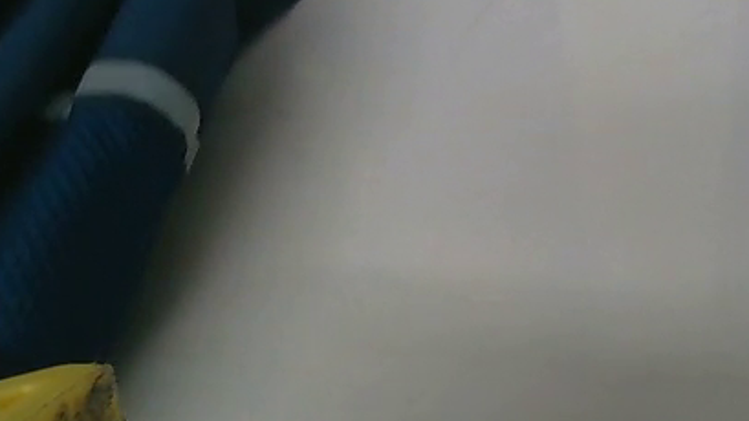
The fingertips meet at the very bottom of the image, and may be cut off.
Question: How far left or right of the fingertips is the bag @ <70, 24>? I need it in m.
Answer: Left by 0.122 m

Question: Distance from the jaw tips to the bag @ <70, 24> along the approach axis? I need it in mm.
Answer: 139 mm

